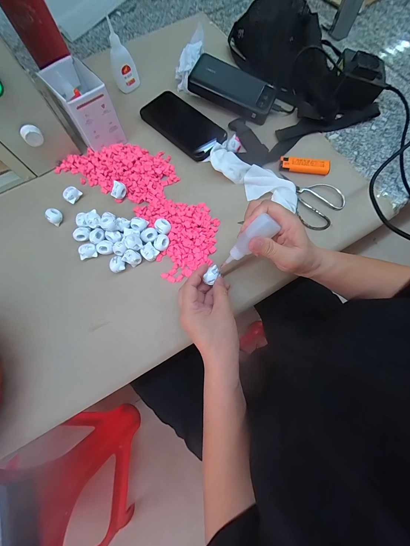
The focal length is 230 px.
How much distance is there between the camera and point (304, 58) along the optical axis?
395 millimetres

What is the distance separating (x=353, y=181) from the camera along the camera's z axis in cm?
37.9

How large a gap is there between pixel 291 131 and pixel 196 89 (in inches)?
7.38

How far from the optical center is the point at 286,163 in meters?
0.382

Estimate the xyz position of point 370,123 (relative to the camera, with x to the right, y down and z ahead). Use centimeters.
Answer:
(30.7, -27.9, 41.9)

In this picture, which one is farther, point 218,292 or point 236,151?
point 236,151

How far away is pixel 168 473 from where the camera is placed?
952 mm

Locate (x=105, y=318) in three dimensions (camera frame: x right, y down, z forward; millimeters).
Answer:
(-145, 66, 329)

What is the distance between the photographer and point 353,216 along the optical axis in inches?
14.20

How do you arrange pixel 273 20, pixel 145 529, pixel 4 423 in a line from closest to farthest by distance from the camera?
pixel 4 423 < pixel 273 20 < pixel 145 529

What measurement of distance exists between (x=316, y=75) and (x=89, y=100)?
15.00 inches

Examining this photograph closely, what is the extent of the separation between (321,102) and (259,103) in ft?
0.355

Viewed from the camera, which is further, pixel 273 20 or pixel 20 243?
pixel 273 20

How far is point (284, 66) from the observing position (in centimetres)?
42.6

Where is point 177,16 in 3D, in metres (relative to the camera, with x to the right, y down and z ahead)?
(-0.065, -0.598, 0.526)

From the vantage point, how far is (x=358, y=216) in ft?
1.180

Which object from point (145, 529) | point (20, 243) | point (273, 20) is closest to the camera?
point (20, 243)

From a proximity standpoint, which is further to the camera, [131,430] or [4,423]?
[131,430]

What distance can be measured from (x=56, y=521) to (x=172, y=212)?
0.774 metres

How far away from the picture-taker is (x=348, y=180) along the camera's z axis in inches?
14.94

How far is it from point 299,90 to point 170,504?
4.541 ft

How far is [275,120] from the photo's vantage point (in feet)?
1.384

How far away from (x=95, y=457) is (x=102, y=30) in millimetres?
1156
